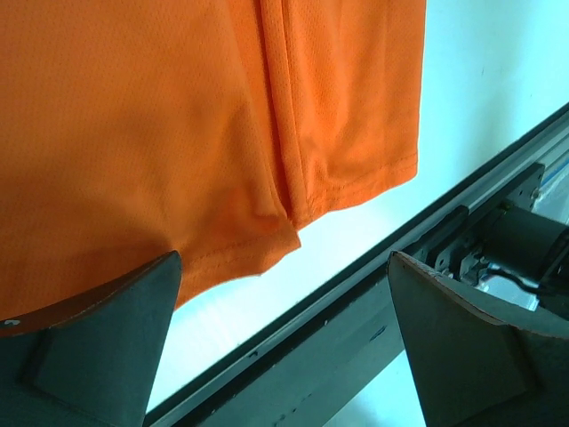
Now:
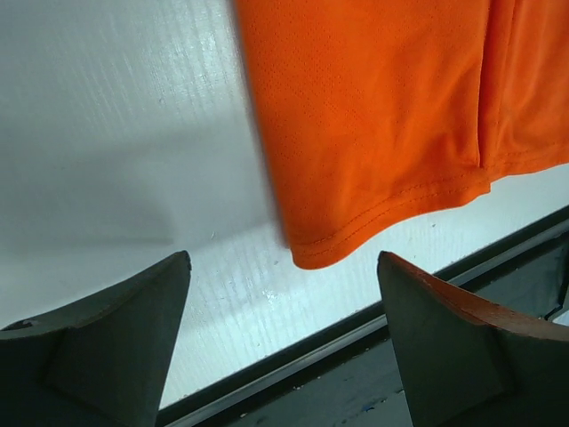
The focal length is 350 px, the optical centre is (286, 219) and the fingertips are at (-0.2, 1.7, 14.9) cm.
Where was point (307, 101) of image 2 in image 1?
out of view
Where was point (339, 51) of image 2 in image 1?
out of view
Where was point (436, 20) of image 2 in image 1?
[164, 61]
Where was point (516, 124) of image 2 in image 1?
[332, 155]
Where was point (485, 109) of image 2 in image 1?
[284, 149]
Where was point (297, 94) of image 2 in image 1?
out of view
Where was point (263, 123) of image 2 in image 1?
out of view
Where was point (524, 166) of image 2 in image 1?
[348, 200]
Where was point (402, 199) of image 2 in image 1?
[193, 271]
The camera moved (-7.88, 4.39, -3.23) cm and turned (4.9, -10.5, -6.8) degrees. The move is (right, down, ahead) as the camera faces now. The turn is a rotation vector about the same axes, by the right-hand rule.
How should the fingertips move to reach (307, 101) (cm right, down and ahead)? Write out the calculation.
In image 1: out of view, so can't triangulate
Depth: about 14.2 cm
Right of the camera = (x - centre x) * depth / focal length = (307 - 286) * 14.2 / 350 = 0.9 cm
Down from the camera = (y - centre y) * depth / focal length = (101 - 219) * 14.2 / 350 = -4.8 cm
Offset = (right, down, depth) - fingertips = (0.9, -4.8, 14.2) - (-0.2, 1.7, 14.9) = (1.1, -6.5, -0.7) cm
Between the fingers? no
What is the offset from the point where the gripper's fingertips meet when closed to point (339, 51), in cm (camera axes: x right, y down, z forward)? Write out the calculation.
In image 1: out of view, so can't triangulate
Depth: about 13.8 cm
Right of the camera = (x - centre x) * depth / focal length = (339 - 286) * 13.8 / 350 = 2.1 cm
Down from the camera = (y - centre y) * depth / focal length = (51 - 219) * 13.8 / 350 = -6.6 cm
Offset = (right, down, depth) - fingertips = (2.1, -6.6, 13.8) - (-0.2, 1.7, 14.9) = (2.3, -8.3, -1.1) cm
Between the fingers? no
